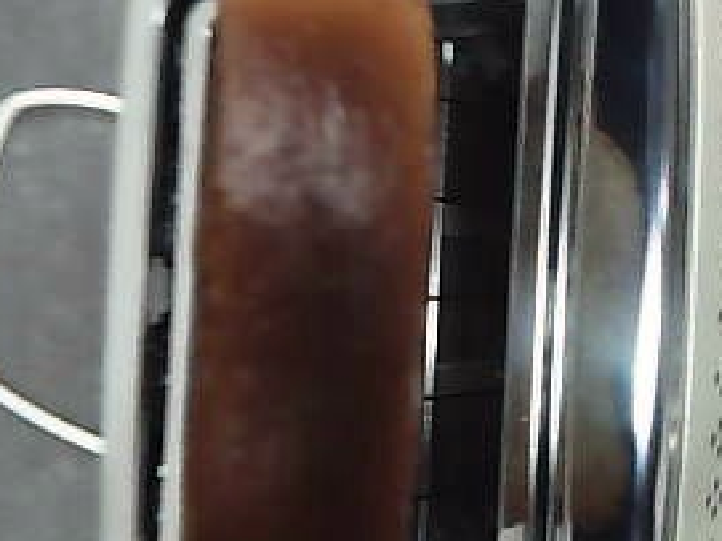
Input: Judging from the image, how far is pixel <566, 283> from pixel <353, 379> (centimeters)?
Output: approx 17.3 cm
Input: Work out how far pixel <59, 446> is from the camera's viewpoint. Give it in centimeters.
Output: Somewhere near 59.0 cm.
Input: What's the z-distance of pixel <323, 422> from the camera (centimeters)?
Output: The depth is 8.7 cm.
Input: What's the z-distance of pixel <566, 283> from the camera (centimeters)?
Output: Roughly 25.3 cm.
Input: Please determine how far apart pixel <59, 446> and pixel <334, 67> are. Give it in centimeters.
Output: About 53.7 cm.
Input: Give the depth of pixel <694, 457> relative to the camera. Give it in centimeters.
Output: Roughly 25.8 cm from the viewpoint.
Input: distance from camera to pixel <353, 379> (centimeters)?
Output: I'd say 8.6 cm.
